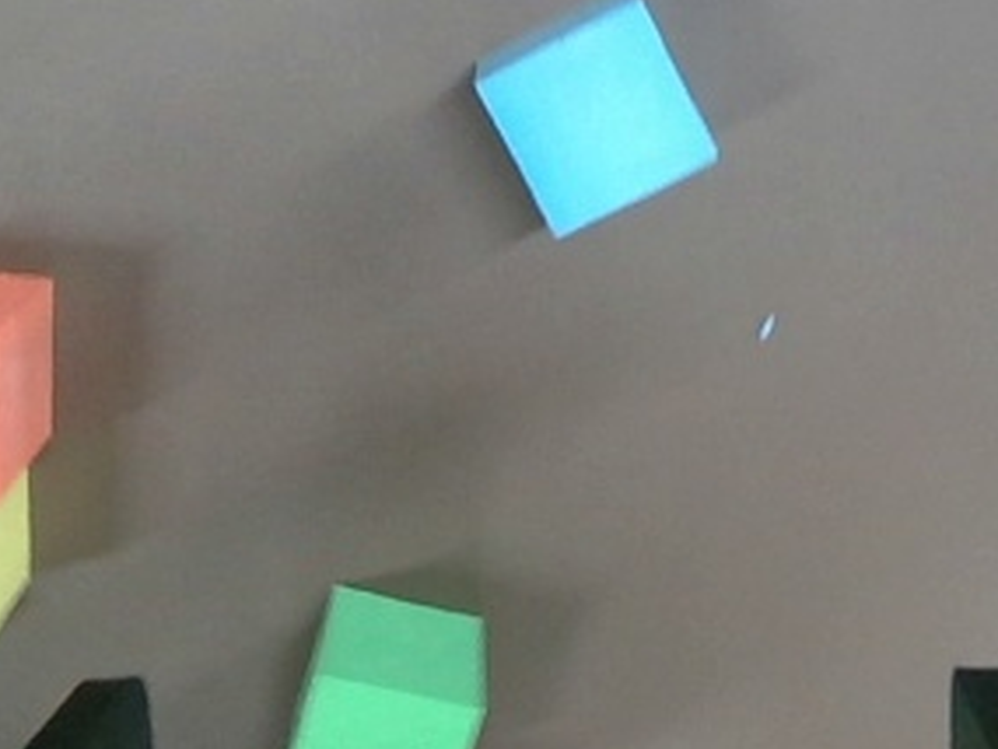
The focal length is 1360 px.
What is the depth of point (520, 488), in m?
0.53
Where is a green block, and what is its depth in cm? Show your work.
Position in the image: (397, 680)
Edges: (303, 697), (472, 739)
Span in the image = sqrt((472 - 303)^2 + (739 - 697)^2) = 174 px
Real span ≈ 6.2 cm
Depth = focal length * real span / span in the image = 1360 * 6.2 / 174 = 48.5 cm
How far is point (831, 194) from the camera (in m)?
0.52
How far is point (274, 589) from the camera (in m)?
0.53
